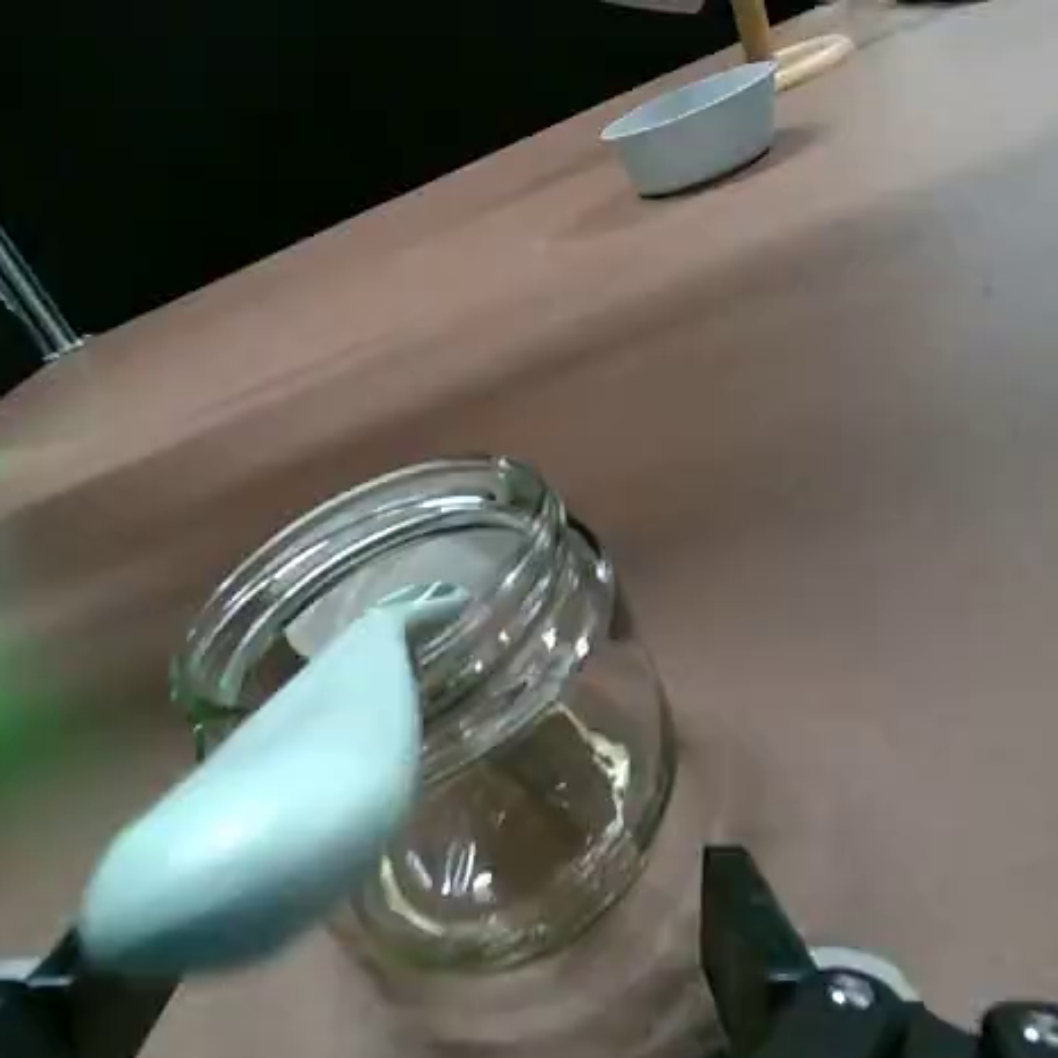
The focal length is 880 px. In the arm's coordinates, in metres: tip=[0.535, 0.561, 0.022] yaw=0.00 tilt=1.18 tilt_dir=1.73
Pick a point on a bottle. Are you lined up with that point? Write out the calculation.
Bottle: pixel (431, 717)
Spot straight below the gripper: (464, 880)
Gap right in the image ≈ 0.012 m (measured in the arm's xy plane; from this camera angle, the point appears left of the landing spot)
Gap up in the image ≈ -0.006 m (measured in the arm's xy plane; from this camera angle, the point appears above the landing spot)
Image right, in the arm's axes = (cos(yaw), sin(yaw)) = (cos(0.00), sin(0.00)) = (1.000, 0.000)
Image up, in the arm's axes = (-sin(yaw), cos(yaw)) = (0.000, 1.000)
Move = gap right × image right + gap up × image up = 0.012 × (1.000, 0.000) + (-0.006) × (0.000, 1.000) = (0.012, -0.006) m
Goal = tip + move = (0.535, 0.561) + (0.012, -0.006) = (0.547, 0.555) m
Distance to move = √(0.012² + (-0.006)²) = 0.013 m
Lined up (within 0.02 m)? 0.013 < 0.02, so yes
